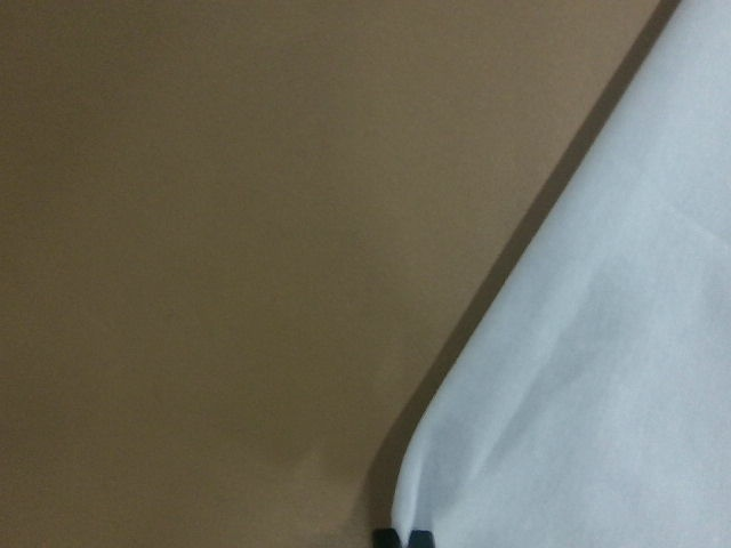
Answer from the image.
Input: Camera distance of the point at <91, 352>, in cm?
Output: 16.0 cm
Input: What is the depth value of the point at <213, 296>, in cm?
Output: 16.3 cm
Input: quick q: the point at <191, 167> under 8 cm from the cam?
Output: no
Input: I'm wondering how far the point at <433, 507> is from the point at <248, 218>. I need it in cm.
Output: 10.6 cm
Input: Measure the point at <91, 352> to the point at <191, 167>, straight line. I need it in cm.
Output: 6.3 cm
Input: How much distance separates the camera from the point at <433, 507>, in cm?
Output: 16.4 cm
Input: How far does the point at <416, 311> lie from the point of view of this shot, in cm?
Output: 16.7 cm
